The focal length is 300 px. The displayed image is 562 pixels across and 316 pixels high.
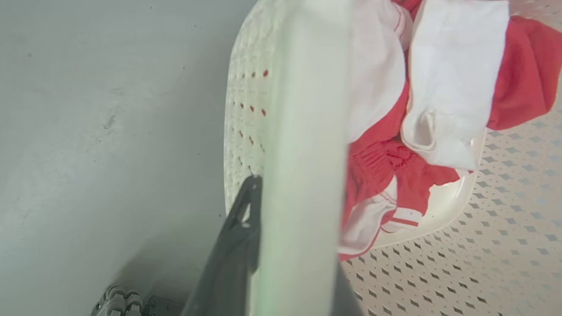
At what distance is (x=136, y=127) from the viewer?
374mm

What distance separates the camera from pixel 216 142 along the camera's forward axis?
0.405 meters

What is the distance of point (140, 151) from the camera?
1.254 feet

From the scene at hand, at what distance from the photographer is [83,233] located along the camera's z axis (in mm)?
380

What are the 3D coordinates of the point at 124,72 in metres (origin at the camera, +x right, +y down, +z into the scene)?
(-0.187, -0.103, 0.356)

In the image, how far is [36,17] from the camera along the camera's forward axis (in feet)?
1.046

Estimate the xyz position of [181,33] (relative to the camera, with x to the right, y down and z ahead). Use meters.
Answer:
(-0.121, -0.152, 0.365)

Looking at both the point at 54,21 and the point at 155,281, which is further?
the point at 155,281

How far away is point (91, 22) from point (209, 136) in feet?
0.606

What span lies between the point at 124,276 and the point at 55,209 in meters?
0.128

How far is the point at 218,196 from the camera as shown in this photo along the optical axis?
1.398 feet

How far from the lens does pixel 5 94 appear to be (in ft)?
1.060

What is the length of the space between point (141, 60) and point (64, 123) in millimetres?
118

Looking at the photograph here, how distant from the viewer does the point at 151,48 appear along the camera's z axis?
0.360 meters

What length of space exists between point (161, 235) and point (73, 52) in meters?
0.252

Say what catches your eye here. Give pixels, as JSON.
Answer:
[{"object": "pale handle strip", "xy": [301, 137]}]
